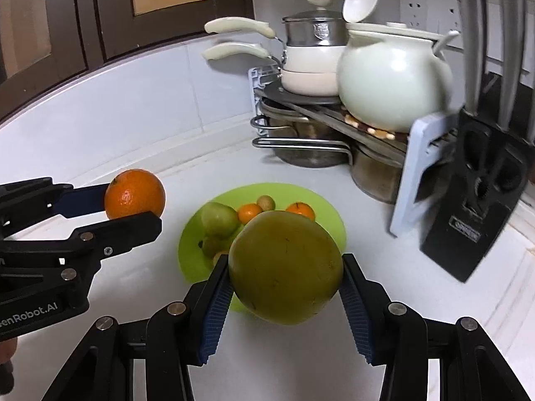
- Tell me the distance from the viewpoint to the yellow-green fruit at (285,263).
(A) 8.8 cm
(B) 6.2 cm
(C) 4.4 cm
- (A) 8.8 cm
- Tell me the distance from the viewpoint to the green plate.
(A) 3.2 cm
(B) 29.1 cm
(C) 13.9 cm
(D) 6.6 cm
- (B) 29.1 cm
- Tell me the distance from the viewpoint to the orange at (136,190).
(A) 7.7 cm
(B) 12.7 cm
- (B) 12.7 cm
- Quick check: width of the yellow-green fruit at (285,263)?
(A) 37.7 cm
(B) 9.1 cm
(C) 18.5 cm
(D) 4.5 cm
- (D) 4.5 cm
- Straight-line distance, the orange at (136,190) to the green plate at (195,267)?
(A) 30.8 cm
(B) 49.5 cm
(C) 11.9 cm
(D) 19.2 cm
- (D) 19.2 cm
